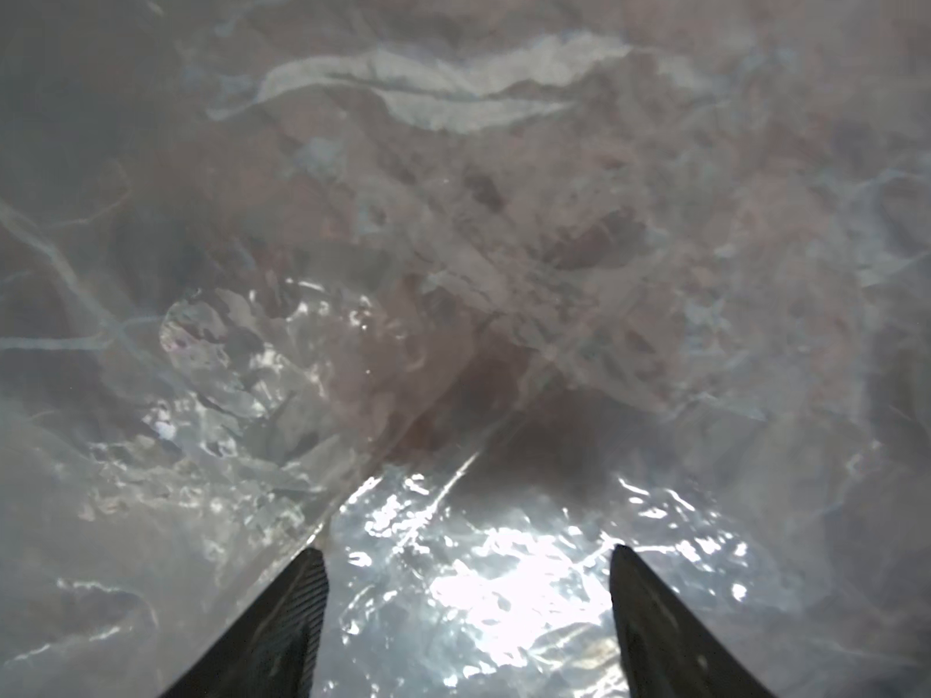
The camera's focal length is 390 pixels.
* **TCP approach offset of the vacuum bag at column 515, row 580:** 0.007 m.
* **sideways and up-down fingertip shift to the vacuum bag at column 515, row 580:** 0.013 m to the right, 0.016 m down.
